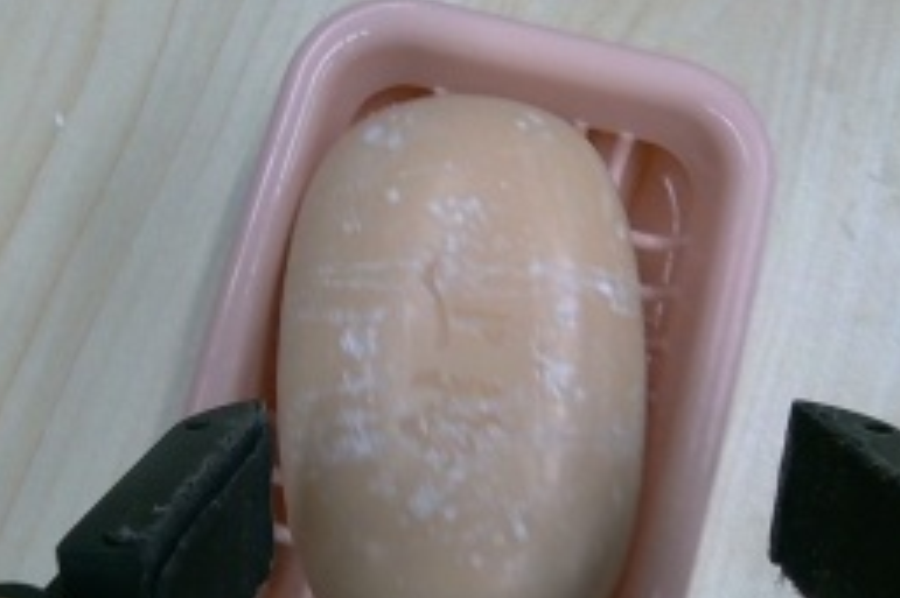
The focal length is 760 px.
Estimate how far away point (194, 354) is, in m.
0.16
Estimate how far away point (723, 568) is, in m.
0.15
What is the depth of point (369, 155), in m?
0.12
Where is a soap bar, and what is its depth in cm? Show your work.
Location: (460, 323)
Edge pixels: (278, 381), (642, 381)
Span in pixels = 642 - 278 = 364 px
Physical span ≈ 5.5 cm
Depth = focal length · physical span / span in pixels = 760 · 5.5 / 364 = 11.5 cm
